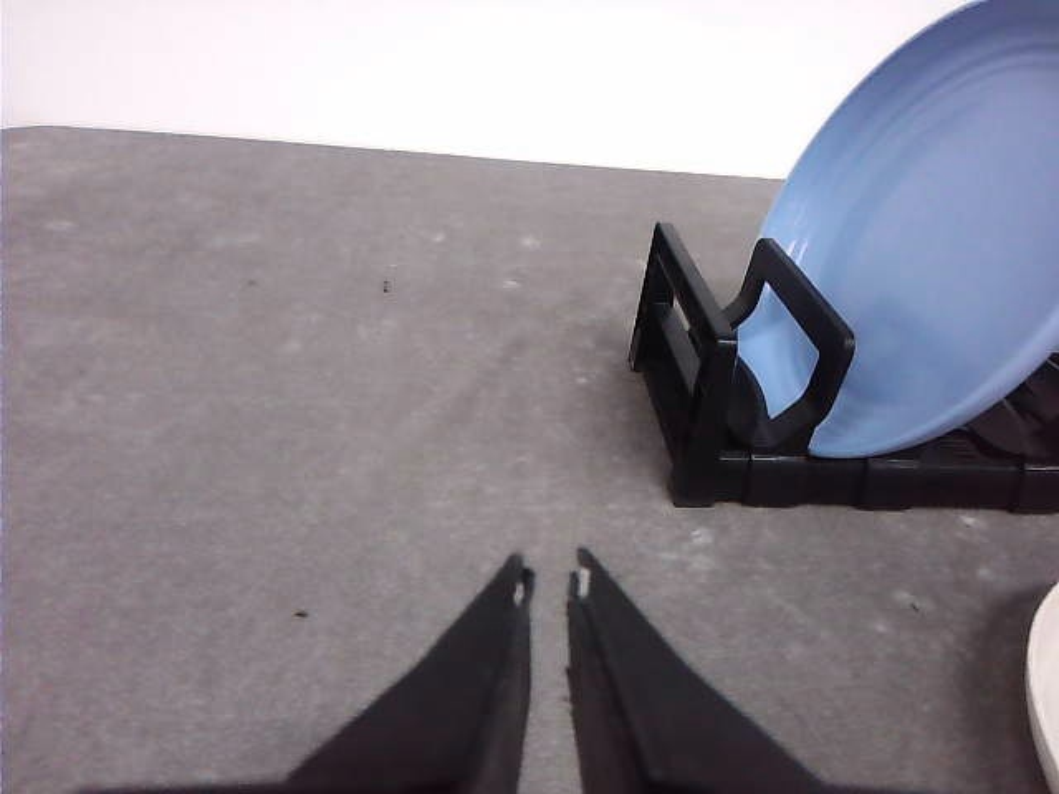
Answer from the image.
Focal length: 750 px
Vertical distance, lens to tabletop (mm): 207
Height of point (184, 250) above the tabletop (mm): 0
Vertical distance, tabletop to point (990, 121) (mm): 148
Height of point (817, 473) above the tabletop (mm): 17
